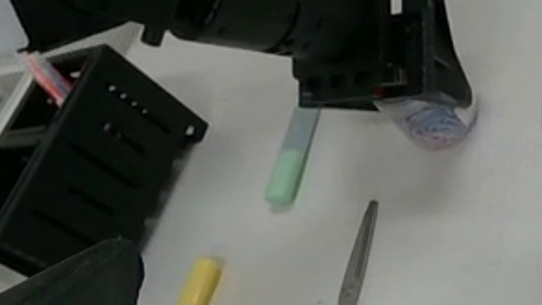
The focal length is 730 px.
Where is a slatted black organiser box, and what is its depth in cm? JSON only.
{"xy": [78, 174], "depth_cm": 60.0}
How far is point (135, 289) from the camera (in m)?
0.149
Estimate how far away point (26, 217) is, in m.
0.562
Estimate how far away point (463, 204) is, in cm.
48.3
